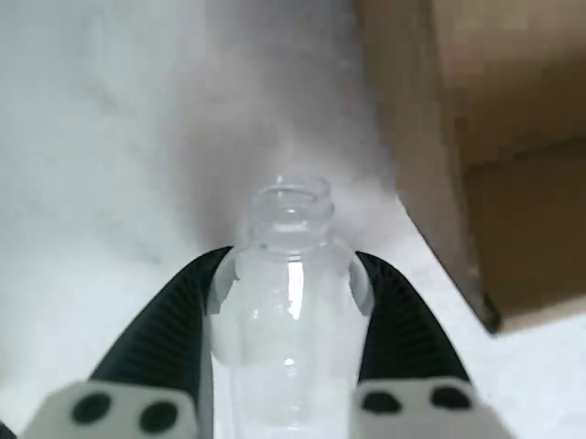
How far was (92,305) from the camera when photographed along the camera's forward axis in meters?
0.15

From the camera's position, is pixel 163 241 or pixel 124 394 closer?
pixel 124 394

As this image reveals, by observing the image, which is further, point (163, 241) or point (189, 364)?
point (163, 241)

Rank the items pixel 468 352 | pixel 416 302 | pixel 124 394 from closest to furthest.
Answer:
1. pixel 124 394
2. pixel 416 302
3. pixel 468 352

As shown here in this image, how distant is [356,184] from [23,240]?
11.3 cm

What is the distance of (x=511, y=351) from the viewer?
16.5 centimetres

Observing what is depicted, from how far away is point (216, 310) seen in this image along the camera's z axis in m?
0.12

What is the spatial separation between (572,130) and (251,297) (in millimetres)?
113

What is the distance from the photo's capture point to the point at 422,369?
0.09m

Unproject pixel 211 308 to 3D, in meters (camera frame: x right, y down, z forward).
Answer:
(-0.025, 0.025, 0.114)

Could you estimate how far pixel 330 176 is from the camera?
0.13 metres

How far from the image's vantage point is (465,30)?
11.7 centimetres

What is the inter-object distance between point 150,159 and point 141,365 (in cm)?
6.5

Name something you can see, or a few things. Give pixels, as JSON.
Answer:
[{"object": "cardboard box", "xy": [430, 137]}]

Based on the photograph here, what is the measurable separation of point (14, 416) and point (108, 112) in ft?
0.48

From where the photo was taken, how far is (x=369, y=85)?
4.75 inches

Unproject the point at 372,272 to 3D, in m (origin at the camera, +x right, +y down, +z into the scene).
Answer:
(0.021, 0.015, 0.120)

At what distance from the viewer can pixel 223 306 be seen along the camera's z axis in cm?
11.9
